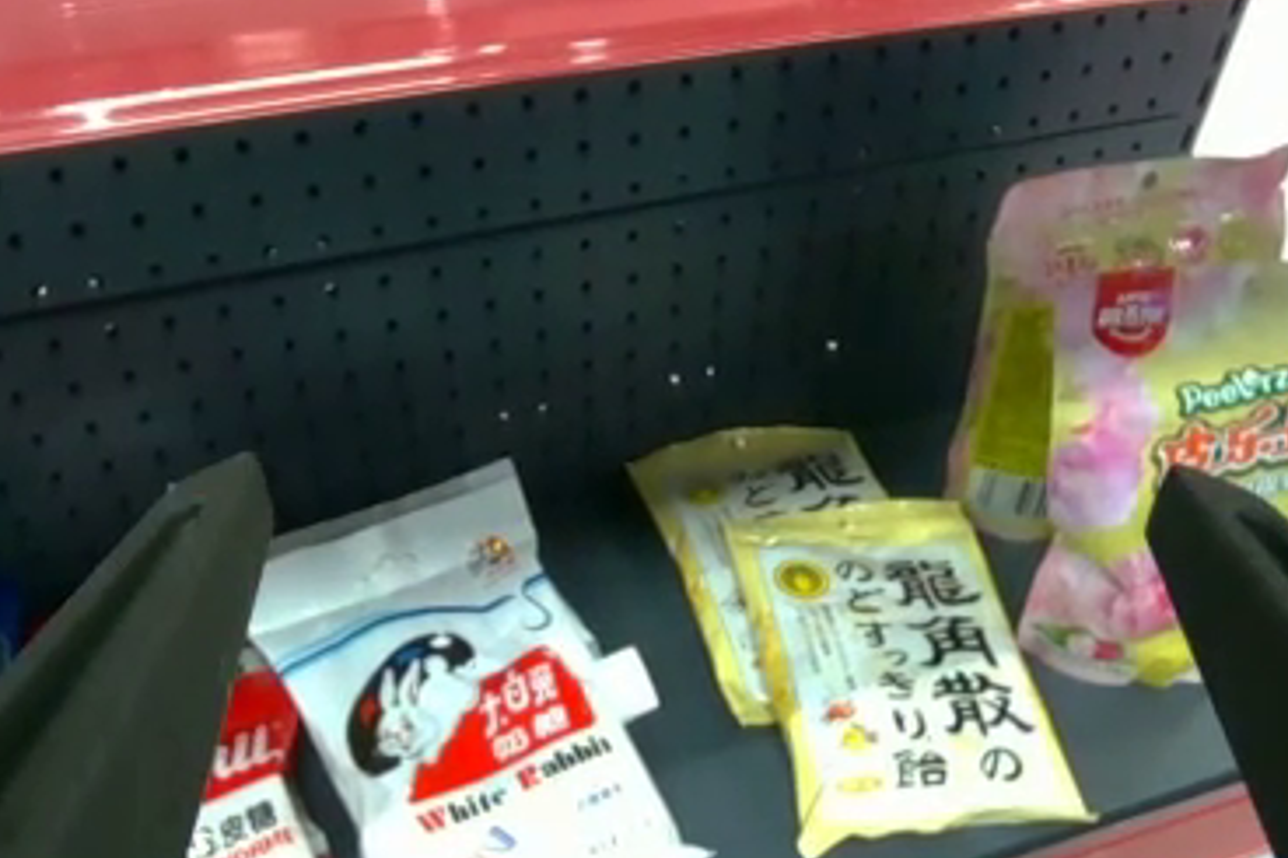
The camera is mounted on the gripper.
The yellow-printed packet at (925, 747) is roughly 0.12 metres across.
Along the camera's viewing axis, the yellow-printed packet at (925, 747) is 0.52 metres out.
